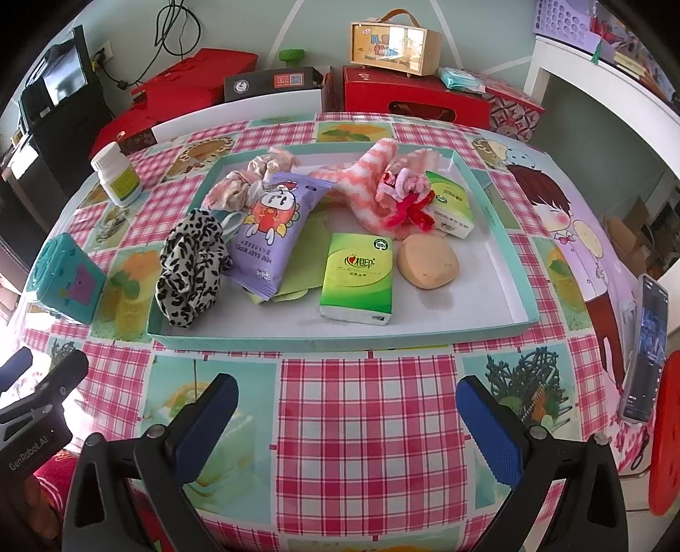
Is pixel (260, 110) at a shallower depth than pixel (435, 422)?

no

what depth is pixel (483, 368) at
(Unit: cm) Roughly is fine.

Estimated at 17 centimetres.

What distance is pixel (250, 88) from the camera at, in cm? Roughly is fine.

Close to 36 centimetres.

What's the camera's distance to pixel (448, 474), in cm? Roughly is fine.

Around 13 centimetres.

